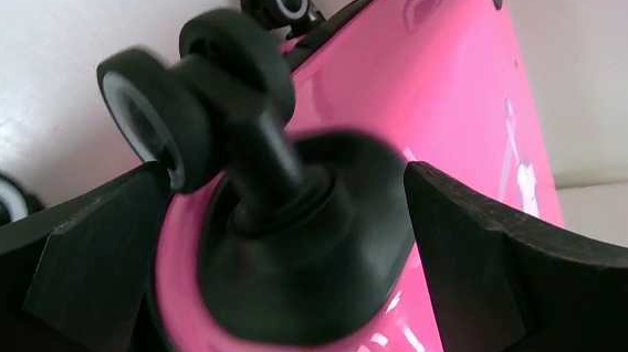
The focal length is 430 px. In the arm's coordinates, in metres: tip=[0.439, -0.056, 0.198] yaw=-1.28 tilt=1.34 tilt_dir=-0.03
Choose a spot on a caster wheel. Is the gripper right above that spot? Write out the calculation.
Caster wheel: at (161, 120)
Spot straight below the gripper: (284, 169)
Gap right in the image ~ -0.046 m
Gap up in the image ~ 0.008 m
Image right, in the arm's axes = (cos(yaw), sin(yaw)) = (cos(-1.28), sin(-1.28)) = (0.287, -0.958)
Image up, in the arm's axes = (-sin(yaw), cos(yaw)) = (0.958, 0.287)
Move = gap right * image right + gap up * image up = -0.046 * (0.287, -0.958) + 0.008 * (0.958, 0.287) = (-0.006, 0.046) m
New position = tip + move = (0.439, -0.056) + (-0.006, 0.046) = (0.433, -0.010) m
Length of the move = sqrt((-0.006)**2 + 0.046**2) = 0.046 m
Lined up (within 0.02 m)? 0.046 >= 0.02, so no
